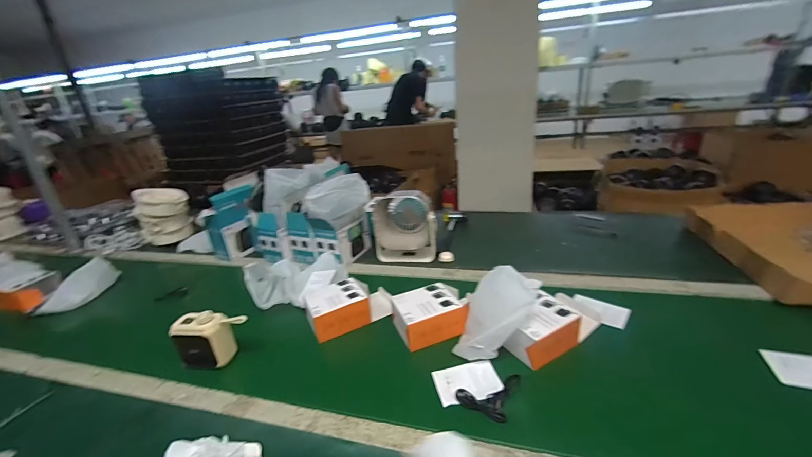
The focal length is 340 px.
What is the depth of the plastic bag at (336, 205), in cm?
90.4
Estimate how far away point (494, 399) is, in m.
0.515
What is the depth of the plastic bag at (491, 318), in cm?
58.8
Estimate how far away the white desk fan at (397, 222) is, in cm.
94.3
